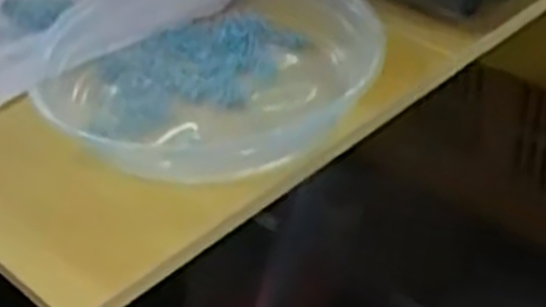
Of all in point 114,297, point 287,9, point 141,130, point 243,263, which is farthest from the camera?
point 243,263

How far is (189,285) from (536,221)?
48.6 cm

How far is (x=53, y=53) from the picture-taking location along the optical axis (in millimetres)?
630

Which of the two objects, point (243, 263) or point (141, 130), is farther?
point (243, 263)

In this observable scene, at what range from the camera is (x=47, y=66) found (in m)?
0.62

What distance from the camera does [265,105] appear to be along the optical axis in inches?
25.06

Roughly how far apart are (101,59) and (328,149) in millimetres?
194

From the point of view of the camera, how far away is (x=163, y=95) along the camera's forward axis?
0.65 metres

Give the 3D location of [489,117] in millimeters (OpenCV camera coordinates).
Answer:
(289, -48, 1282)

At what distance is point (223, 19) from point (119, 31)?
0.256 ft

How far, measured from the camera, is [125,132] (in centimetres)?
63.0

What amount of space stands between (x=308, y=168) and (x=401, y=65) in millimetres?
116

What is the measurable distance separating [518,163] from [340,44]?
2.295 ft

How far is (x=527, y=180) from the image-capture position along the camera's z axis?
1.28 m

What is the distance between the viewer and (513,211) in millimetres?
1309

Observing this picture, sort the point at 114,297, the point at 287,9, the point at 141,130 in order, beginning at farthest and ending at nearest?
the point at 287,9, the point at 141,130, the point at 114,297

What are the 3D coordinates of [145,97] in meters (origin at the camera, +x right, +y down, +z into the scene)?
(-0.086, -0.038, 0.650)

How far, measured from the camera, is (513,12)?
68.2 cm

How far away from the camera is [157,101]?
25.41 inches

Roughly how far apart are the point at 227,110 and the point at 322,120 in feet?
0.24

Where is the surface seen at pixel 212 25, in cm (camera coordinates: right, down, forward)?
(-4.4, -9.4, 71.1)

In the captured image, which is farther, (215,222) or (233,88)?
(233,88)

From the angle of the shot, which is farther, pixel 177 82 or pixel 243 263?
pixel 243 263
